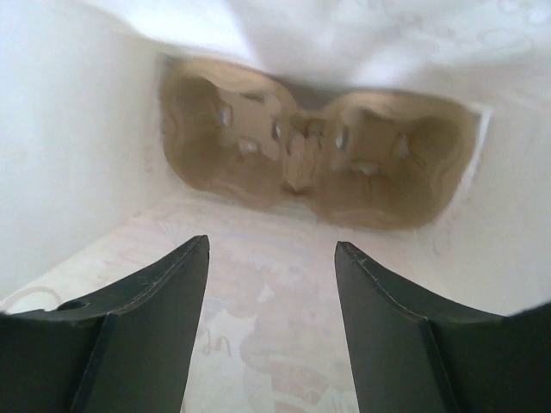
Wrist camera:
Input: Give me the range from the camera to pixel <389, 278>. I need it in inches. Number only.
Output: 3.8
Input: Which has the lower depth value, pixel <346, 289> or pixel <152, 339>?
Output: pixel <152, 339>
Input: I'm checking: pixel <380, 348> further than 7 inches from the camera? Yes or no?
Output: No.
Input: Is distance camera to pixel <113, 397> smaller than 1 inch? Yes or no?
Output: No.
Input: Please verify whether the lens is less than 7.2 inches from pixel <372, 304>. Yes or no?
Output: Yes.
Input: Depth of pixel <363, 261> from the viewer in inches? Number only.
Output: 4.4
